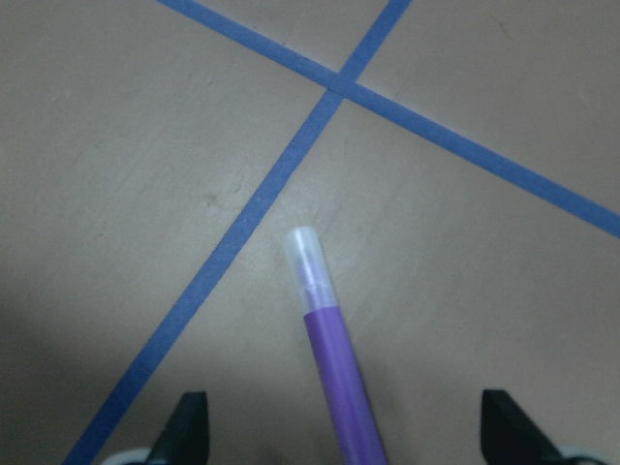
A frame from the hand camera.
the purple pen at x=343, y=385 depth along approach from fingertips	1.3 cm
